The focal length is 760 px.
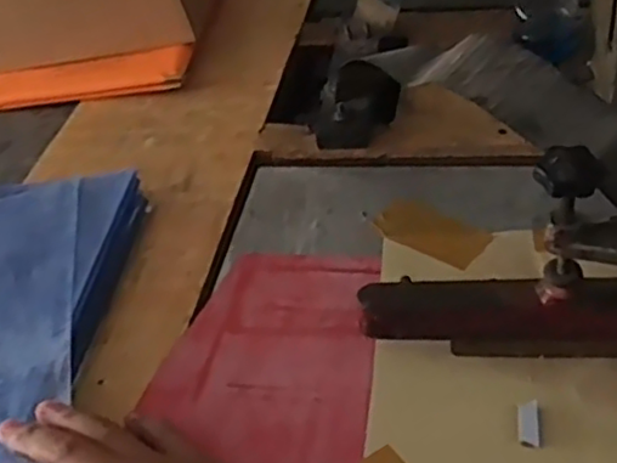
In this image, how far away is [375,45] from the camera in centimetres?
80.1

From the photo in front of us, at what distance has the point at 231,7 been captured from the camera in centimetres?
98.1

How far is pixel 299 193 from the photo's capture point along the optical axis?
0.668 meters

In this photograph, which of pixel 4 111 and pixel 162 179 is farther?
pixel 4 111

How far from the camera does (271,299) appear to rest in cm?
58.4

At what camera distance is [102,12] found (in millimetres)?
828

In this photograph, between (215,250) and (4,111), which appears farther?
(4,111)

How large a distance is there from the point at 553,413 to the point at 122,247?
359 mm

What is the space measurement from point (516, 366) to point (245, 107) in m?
0.413

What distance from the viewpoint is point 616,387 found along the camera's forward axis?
0.473m

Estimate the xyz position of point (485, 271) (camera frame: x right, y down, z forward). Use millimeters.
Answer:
(135, 30, 567)

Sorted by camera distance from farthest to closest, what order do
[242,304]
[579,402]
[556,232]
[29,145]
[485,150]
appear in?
1. [29,145]
2. [485,150]
3. [242,304]
4. [579,402]
5. [556,232]

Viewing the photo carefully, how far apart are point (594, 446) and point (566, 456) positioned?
0.018m

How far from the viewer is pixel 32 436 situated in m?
0.477

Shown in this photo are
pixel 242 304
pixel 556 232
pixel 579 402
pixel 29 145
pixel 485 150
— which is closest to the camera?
pixel 556 232

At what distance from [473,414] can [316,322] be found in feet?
0.444

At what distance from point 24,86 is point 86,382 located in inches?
17.37

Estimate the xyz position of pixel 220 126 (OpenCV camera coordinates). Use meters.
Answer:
(-0.086, -0.106, 0.766)

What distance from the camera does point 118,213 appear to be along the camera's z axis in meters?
0.648

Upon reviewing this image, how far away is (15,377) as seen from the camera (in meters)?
0.536

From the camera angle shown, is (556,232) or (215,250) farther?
(215,250)

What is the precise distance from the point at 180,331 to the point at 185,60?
371 mm

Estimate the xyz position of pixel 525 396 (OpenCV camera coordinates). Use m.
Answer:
(0.139, 0.105, 0.480)
